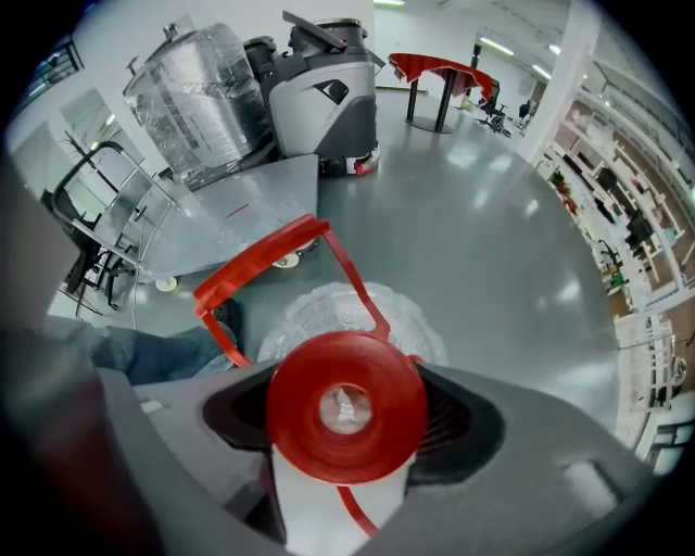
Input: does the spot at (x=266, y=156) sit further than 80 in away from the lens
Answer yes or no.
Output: No.
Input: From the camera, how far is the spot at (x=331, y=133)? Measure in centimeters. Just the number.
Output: 67.4
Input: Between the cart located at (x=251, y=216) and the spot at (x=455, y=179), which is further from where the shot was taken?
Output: spot at (x=455, y=179)
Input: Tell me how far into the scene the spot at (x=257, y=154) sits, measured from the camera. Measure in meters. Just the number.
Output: 0.813
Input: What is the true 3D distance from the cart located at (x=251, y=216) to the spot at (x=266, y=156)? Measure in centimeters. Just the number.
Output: 61.2
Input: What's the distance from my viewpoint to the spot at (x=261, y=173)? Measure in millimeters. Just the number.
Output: 744
